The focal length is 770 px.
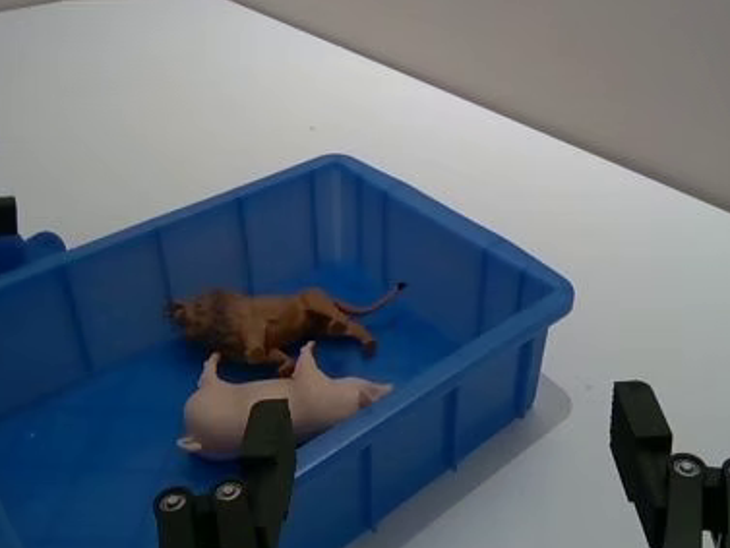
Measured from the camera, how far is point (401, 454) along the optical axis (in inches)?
12.20

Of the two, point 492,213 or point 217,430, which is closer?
point 217,430

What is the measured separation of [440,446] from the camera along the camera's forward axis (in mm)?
330

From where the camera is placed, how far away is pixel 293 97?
68.0cm

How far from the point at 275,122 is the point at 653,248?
32.4 centimetres

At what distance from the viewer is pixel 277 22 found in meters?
0.852

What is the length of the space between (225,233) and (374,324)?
9.4cm

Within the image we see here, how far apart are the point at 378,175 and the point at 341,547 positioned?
19.6cm

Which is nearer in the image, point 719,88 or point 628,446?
point 628,446

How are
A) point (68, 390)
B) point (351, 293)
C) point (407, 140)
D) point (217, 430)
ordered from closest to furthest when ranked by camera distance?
point (217, 430) → point (68, 390) → point (351, 293) → point (407, 140)

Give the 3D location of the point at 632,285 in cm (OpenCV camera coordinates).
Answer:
(16.3, 0.7, 45.5)

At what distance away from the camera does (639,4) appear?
0.515 m

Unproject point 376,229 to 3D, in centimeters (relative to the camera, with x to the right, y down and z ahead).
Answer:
(0.7, -2.5, 42.9)

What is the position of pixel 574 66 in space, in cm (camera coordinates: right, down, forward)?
(16.5, -16.3, 58.0)

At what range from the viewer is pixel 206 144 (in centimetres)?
60.9

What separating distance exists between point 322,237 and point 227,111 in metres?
0.255

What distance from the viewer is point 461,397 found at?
0.321 m

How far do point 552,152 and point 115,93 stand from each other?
0.389 m

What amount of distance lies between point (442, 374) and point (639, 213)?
0.286 metres

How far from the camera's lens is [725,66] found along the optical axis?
48.4 cm

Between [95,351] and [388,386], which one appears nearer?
[388,386]

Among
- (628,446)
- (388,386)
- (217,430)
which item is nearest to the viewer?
(628,446)

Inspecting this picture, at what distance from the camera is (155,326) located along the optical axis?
406 mm
